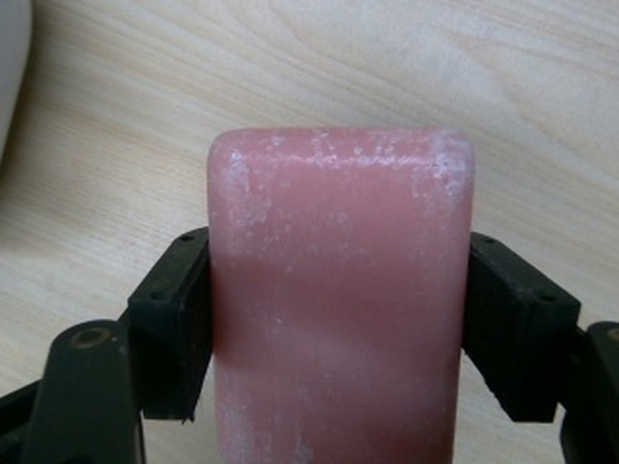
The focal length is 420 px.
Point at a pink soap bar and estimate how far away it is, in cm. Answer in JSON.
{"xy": [341, 202], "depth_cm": 7.6}
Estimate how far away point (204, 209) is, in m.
0.157
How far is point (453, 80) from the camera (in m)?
0.142
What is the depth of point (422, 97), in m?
0.144
